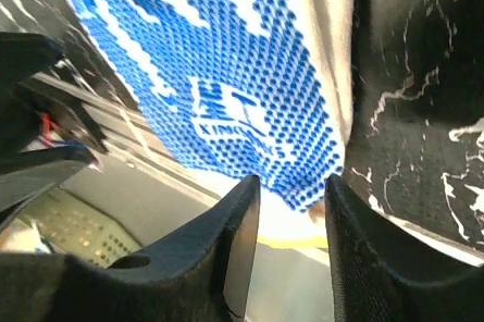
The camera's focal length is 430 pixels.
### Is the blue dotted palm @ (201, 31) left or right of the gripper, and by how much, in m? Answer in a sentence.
Relative to the jaws, the side-to-side position of the blue dotted palm @ (201, 31) is 0.033 metres to the left.

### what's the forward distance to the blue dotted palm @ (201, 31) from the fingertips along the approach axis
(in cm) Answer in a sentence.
Looking down the gripper's axis, the fingertips are behind the blue dotted palm @ (201, 31) by 4.3 centimetres.

